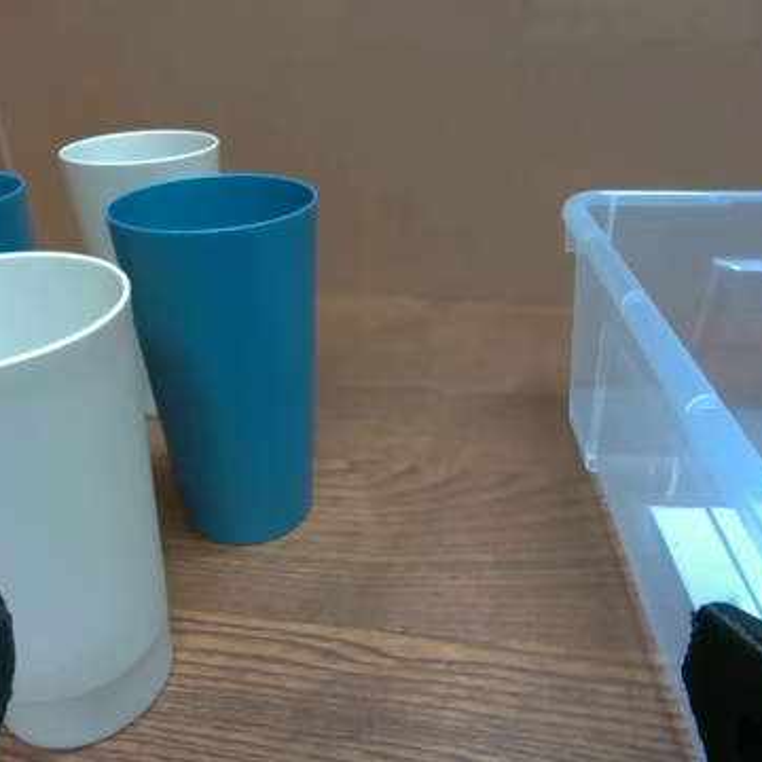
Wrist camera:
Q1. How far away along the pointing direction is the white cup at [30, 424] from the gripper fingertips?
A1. 88 millimetres.

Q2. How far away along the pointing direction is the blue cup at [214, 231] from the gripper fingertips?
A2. 183 millimetres.

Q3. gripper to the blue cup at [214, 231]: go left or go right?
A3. Left.

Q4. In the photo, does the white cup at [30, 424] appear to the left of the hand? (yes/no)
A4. Yes.

